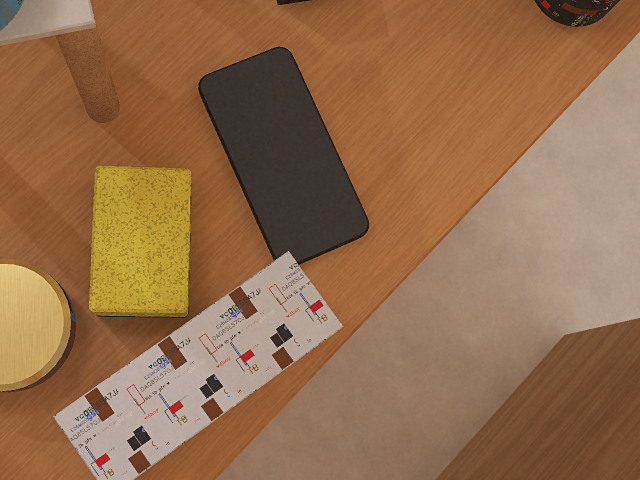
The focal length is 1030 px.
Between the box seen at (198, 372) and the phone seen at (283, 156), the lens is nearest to the box.
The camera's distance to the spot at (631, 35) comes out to 0.771 metres.
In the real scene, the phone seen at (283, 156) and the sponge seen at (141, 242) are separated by 0.119 metres, point to point.
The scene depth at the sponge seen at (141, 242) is 0.670 metres.
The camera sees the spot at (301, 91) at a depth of 0.728 metres.
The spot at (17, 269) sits 0.661 metres from the camera.
